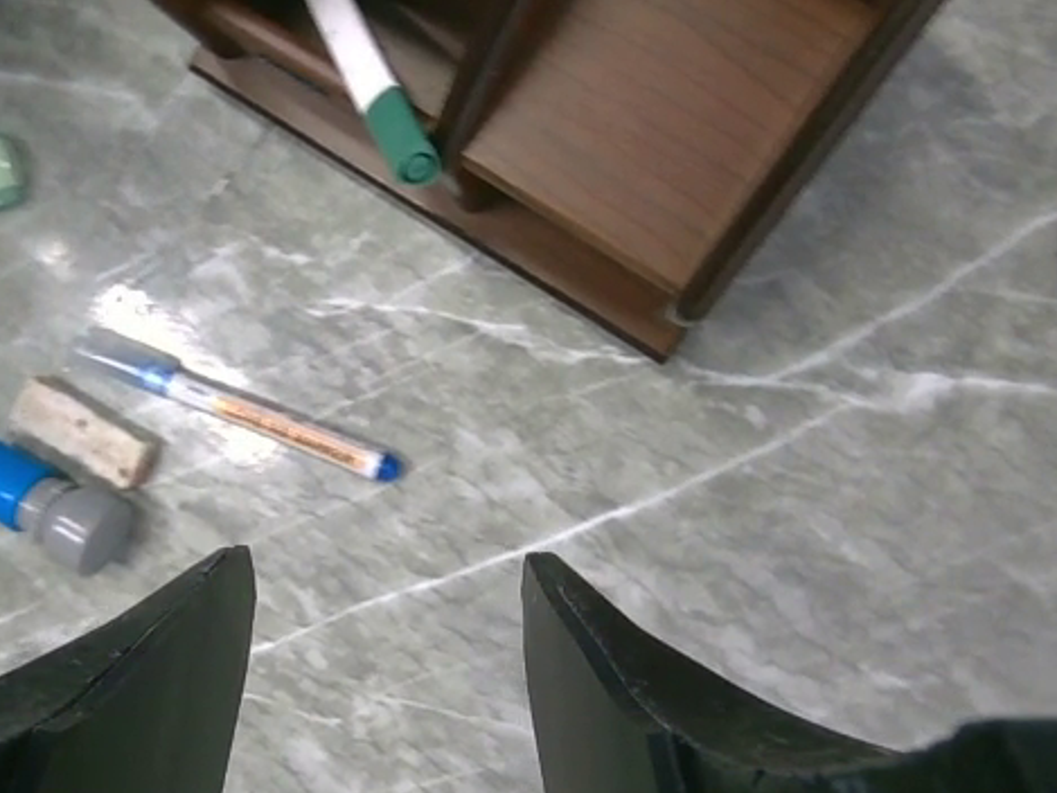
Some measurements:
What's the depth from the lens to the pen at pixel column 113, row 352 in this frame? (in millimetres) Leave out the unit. 341
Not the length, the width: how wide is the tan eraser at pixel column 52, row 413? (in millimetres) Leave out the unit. 24
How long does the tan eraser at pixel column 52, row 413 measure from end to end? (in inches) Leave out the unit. 2.3
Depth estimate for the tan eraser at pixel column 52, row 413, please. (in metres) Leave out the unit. 0.341
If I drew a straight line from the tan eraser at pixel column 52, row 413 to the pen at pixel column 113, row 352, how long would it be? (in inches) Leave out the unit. 1.3
